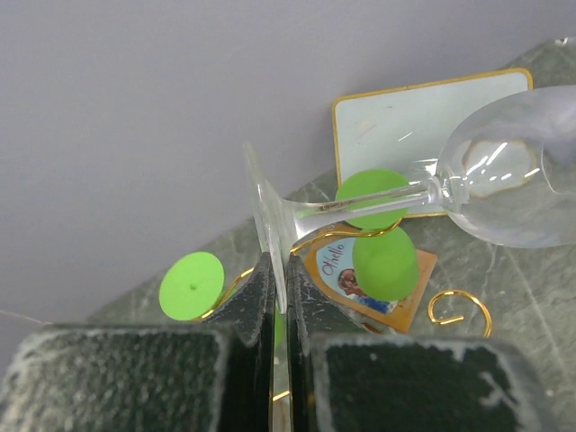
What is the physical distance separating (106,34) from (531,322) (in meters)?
0.64

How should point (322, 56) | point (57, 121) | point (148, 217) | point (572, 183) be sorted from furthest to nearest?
point (148, 217), point (322, 56), point (57, 121), point (572, 183)

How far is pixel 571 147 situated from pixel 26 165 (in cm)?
54.0

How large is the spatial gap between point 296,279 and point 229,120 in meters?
0.46

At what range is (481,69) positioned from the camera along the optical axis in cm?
69.5

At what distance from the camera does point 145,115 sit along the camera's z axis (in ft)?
1.54

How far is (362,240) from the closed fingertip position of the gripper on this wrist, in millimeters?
276

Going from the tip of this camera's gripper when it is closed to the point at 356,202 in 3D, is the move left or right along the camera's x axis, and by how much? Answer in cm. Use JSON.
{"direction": "right", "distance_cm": 2.7}

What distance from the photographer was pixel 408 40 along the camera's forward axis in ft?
1.88

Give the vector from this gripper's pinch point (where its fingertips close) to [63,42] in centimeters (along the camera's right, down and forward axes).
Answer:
(-24.1, -20.7, 22.4)

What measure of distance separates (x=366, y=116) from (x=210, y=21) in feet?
0.94

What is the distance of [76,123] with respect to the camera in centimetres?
43.6

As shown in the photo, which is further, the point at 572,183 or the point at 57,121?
the point at 57,121

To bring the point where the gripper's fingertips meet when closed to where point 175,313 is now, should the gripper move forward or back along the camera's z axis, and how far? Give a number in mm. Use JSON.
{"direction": "forward", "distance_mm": 199}

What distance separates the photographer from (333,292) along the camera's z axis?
57.1 cm

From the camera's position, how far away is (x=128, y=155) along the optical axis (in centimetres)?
50.0

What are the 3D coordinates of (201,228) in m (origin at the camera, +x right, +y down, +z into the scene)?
(-0.163, 0.018, 0.670)

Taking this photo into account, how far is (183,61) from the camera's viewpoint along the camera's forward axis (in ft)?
1.45

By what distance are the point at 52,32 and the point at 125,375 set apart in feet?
1.49

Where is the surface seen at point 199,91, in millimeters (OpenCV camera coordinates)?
(-120, -174, 480)

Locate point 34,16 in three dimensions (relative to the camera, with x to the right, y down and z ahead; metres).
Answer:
(-0.252, -0.201, 0.349)

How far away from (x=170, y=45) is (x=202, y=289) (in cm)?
29.4

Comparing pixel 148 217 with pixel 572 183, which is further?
pixel 148 217

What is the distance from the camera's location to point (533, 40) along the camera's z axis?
70.3cm

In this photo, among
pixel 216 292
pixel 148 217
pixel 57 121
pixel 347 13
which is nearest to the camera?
pixel 216 292

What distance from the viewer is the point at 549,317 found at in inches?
18.50

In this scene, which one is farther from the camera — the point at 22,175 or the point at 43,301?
the point at 43,301
